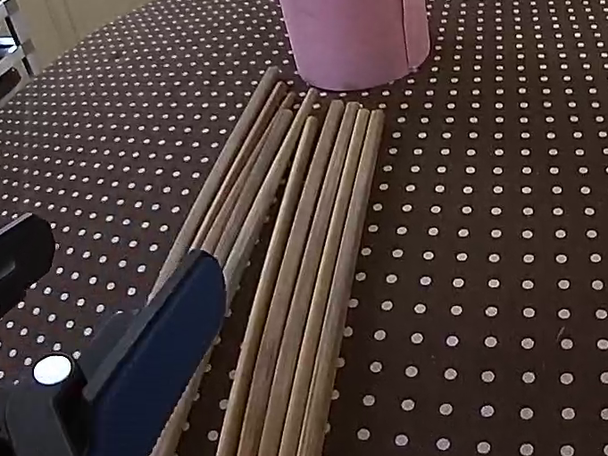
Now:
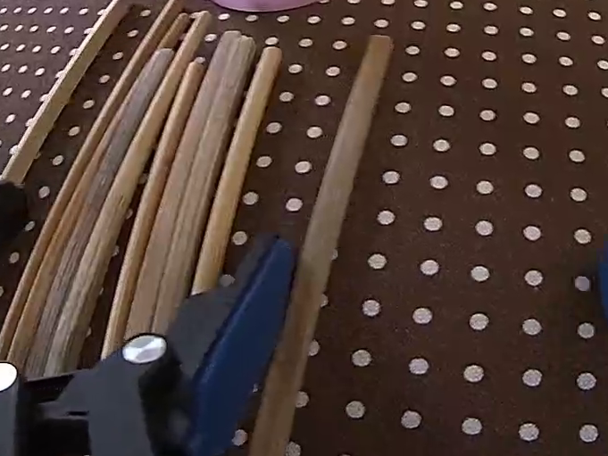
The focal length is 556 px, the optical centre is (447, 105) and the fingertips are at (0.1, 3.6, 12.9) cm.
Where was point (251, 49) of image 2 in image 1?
[362, 110]
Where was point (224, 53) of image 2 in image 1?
[338, 114]
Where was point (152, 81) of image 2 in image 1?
[277, 136]
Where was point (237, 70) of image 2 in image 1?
[353, 124]
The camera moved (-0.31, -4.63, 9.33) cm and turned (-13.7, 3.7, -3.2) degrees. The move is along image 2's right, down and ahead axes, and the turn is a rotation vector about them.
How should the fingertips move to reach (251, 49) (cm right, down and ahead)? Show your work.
Match in image 1: (362, 110)
Lens distortion: small
Without the rotation = (362, 110) rotated by (13.7, -3.7, 3.2) degrees = (325, -32)
Shift in y = -32 - 49 = -81 px
Pixels from centre = -32 - 105 = -137 px
Depth = (focal length * move down - pixels from centre * move ahead) / shift = (556 * (-4.63) - (-137) * 9.33) / (-81) = (-2574.28 - (-1278.21)) / (-81) = -1296.07 / (-81) = 16.0 cm
Right of the camera: about -5.9 cm
Down from the camera: about -1.7 cm
Offset = (right, down, depth) - fingertips = (-5.9, -1.7, 16.0) - (0.1, 3.6, 12.9) = (-6.0, -5.3, 3.1) cm
Between the fingers? no
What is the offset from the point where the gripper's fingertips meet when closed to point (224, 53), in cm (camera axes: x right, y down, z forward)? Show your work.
Match in image 1: (338, 114)
Lens distortion: noticeable, but triangulation still works here
Without the rotation = (338, 114) rotated by (13.7, -3.7, 3.2) degrees = (300, -29)
Shift in y = -29 - 53 = -82 px
Pixels from centre = -29 - 105 = -134 px
Depth = (focal length * move down - pixels from centre * move ahead) / shift = (556 * (-4.63) - (-134) * 9.33) / (-82) = (-2574.28 - (-1250.22)) / (-82) = -1324.06 / (-82) = 16.1 cm
Right of the camera: about -6.9 cm
Down from the camera: about -1.6 cm
Offset = (right, down, depth) - fingertips = (-6.9, -1.6, 16.1) - (0.1, 3.6, 12.9) = (-7.0, -5.2, 3.2) cm
Between the fingers? no
